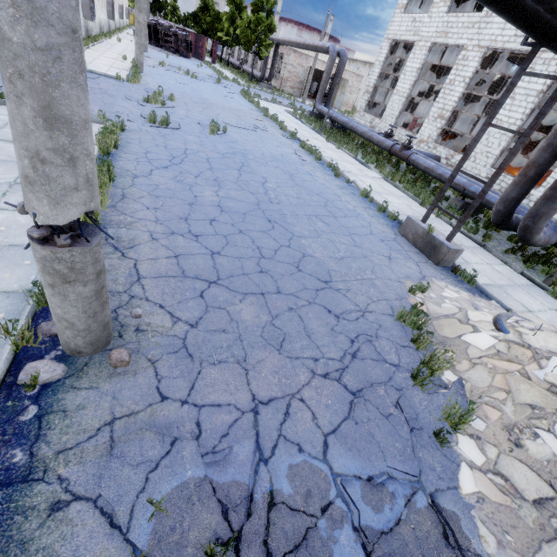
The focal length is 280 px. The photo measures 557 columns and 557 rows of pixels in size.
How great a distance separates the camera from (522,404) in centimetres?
371

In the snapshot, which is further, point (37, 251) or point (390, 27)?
point (390, 27)

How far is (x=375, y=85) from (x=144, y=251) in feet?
89.1

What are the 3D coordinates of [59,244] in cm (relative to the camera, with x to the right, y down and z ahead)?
(-179, -27, 228)

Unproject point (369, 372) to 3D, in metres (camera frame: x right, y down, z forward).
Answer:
(1.31, 1.36, 4.00)

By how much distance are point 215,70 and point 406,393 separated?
42556mm

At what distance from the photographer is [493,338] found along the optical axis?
14.9ft

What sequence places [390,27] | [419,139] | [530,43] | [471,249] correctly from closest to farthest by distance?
[530,43], [471,249], [419,139], [390,27]

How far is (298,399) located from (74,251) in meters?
2.78

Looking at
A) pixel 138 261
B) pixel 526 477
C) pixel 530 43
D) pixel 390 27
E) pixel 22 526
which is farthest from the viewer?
pixel 390 27

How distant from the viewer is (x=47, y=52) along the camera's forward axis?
1723mm

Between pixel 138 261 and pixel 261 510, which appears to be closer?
pixel 261 510

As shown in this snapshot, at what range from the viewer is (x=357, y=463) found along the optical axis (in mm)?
2979

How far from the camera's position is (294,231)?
22.5ft

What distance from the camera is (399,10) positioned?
2139cm

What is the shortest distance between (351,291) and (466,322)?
83.2 inches

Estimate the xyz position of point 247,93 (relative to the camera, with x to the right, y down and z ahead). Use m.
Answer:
(-2.62, -15.71, 23.66)

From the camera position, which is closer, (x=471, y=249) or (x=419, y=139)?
(x=471, y=249)

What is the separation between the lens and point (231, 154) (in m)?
10.3

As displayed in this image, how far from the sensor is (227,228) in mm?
6059

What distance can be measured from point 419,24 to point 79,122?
88.6 ft

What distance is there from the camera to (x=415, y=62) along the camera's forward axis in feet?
65.8

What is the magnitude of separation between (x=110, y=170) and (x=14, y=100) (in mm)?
4782
